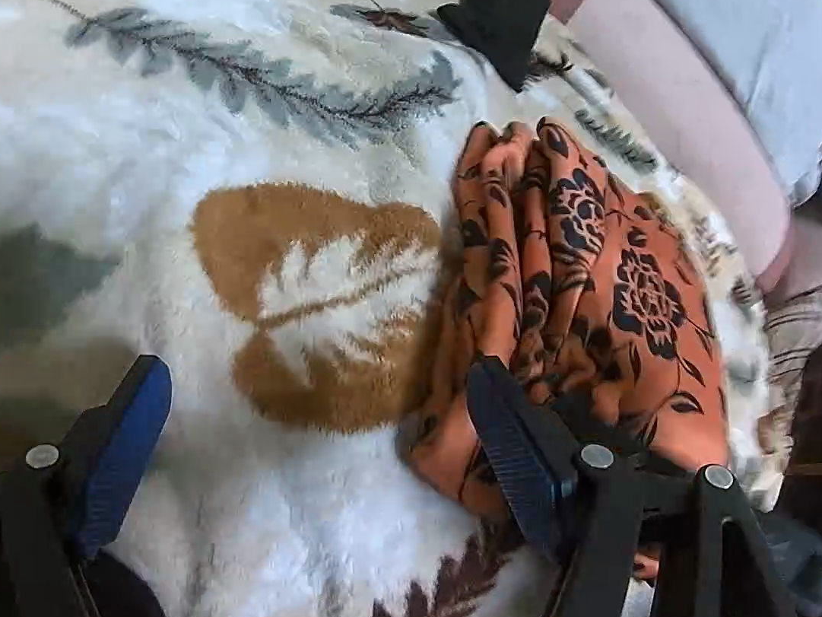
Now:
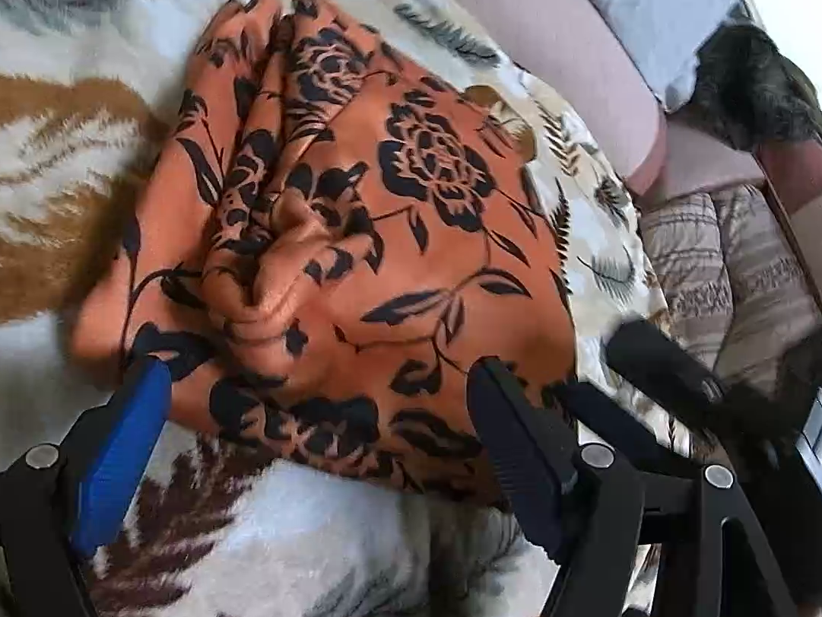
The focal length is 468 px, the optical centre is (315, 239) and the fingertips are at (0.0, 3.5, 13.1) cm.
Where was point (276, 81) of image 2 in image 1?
[540, 219]
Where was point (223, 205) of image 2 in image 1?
[526, 343]
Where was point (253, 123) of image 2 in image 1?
[534, 263]
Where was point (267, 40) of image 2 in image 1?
[521, 172]
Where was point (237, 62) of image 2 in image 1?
[506, 195]
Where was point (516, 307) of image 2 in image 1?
[692, 422]
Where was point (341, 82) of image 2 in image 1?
[593, 229]
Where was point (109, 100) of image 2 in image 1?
[416, 227]
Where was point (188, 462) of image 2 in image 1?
[475, 542]
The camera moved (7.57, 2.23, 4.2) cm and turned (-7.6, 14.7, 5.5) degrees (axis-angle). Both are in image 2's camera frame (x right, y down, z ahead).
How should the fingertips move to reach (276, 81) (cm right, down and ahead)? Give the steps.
In image 1: (540, 219)
Lens distortion: too large to triangulate
Depth ≈ 20.7 cm
Right of the camera ≈ -1.8 cm
Down from the camera ≈ -7.3 cm
From the fingertips = (right, down, depth) − fingertips = (-1.8, -7.3, 20.7) − (0.0, 3.5, 13.1) = (-1.8, -10.8, 7.6) cm
Is that point where the fingertips would close? no
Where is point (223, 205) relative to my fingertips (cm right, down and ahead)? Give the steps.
In image 1: (526, 343)
Lens distortion: too large to triangulate
Depth ≈ 16.2 cm
Right of the camera = (x − centre x) × depth ÷ focal length = (223 − 315) × 16.2 ÷ 468 = -3.2 cm
Down from the camera = (y − centre y) × depth ÷ focal length = (205 − 239) × 16.2 ÷ 468 = -1.2 cm
From the fingertips = (right, down, depth) − fingertips = (-3.2, -1.2, 16.2) − (0.0, 3.5, 13.1) = (-3.2, -4.7, 3.1) cm
Is that point where the fingertips would close? no
